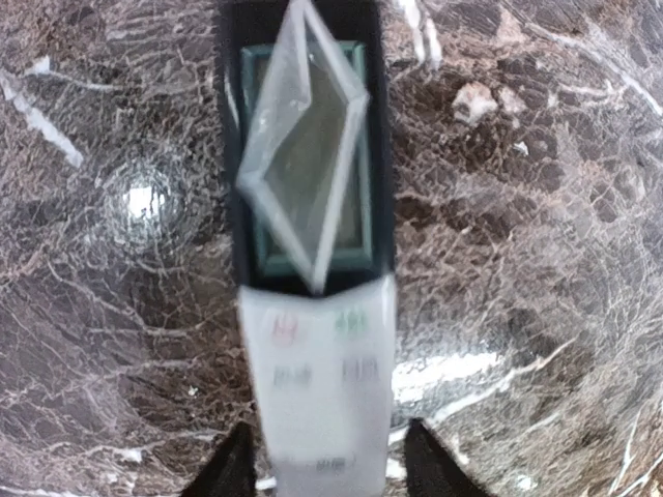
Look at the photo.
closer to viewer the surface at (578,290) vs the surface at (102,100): the surface at (102,100)
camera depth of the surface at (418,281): 0.103 meters
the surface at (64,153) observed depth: 0.087 meters
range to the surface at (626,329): 0.118 meters
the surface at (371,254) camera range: 0.099 meters
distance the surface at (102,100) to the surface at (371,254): 0.093 meters
